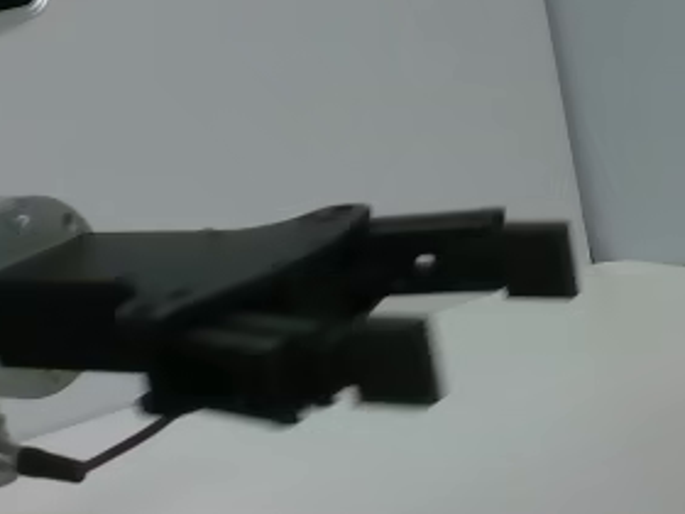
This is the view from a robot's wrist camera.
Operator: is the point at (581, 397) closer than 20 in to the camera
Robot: Nope
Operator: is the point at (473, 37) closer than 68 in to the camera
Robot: Yep
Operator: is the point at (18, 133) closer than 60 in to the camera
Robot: Yep
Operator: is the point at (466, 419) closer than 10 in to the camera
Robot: Nope
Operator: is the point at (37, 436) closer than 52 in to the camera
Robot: Yep
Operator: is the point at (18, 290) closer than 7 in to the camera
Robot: Nope
